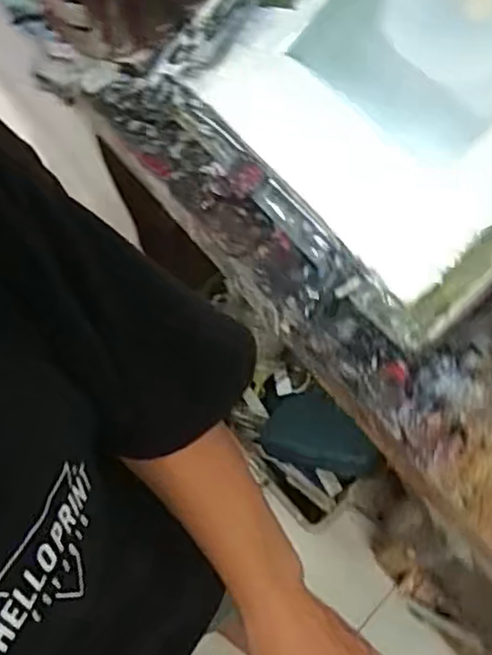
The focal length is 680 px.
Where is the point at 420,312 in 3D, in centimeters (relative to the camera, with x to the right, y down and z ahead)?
(13.4, -1.1, 51.5)

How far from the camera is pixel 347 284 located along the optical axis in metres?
0.534

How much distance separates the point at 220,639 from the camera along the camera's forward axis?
3.945 feet

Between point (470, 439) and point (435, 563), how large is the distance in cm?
34.5

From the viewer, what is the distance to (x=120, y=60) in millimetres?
717

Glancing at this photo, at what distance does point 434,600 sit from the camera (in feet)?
3.445

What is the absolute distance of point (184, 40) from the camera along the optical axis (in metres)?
0.631

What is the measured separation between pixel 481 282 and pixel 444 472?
151 mm

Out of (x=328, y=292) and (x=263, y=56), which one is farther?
(x=263, y=56)

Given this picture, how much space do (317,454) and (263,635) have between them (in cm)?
72.0

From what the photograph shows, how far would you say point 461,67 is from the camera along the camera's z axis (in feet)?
1.820

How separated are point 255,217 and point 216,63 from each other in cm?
14.8

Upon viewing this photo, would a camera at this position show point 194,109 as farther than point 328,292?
Yes

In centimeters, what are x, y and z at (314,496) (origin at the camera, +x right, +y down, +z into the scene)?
(12.6, 30.9, 125.6)

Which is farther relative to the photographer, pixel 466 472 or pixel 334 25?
pixel 334 25

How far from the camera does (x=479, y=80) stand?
1.809ft

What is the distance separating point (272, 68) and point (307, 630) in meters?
0.469

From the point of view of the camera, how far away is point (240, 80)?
627mm

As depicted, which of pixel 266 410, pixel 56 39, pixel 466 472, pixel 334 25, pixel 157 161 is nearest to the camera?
pixel 466 472

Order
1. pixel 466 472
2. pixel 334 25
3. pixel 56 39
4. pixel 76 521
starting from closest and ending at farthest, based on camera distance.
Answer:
1. pixel 76 521
2. pixel 466 472
3. pixel 334 25
4. pixel 56 39

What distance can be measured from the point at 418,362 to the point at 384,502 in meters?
0.690

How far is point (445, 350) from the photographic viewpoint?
22.17 inches

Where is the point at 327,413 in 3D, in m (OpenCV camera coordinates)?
(0.151, 0.159, 1.256)
